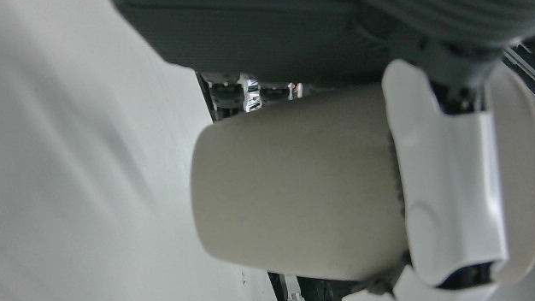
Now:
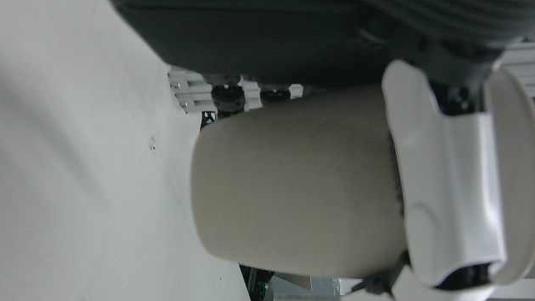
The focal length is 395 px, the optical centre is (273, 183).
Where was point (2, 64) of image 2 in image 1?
[184, 280]
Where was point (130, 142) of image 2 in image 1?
[234, 288]
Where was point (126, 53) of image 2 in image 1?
hidden
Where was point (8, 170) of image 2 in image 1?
out of view
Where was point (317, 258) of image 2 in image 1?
moved
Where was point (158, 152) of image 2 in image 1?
[246, 284]
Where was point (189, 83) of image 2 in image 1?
hidden
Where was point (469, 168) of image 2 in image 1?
moved
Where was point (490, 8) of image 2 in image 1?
on the gripper
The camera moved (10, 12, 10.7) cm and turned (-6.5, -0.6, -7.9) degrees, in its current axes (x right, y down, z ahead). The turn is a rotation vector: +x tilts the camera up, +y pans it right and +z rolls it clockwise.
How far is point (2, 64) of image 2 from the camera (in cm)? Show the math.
Same point in image 1: (184, 280)
Lens distortion: small
Corrected for the turn = (184, 280) rotated by (6.5, 0.6, 7.9) degrees = (181, 221)
Disparity in x = 181 - 2 = 179 px
Pixels from centre = 181 - 273 = -92 px
Depth = (focal length · move right - pixels from centre · move ahead) / disparity = (395 · 10 - (-92) · 10.7) / 179 = (3950 - (-984.4)) / 179 = 4934.4 / 179 = 27.6 cm
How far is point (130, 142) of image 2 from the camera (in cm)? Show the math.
Same point in image 1: (234, 288)
Lens distortion: small
Corrected for the turn = (234, 288) rotated by (6.5, 0.6, 7.9) degrees = (228, 235)
Disparity in x = 228 - 130 = 98 px
Pixels from centre = 228 - 273 = -45 px
Depth = (focal length · move right - pixels from centre · move ahead) / disparity = (395 · 10 - (-45) · 10.7) / 98 = (3950 - (-481.5)) / 98 = 4431.5 / 98 = 45.2 cm
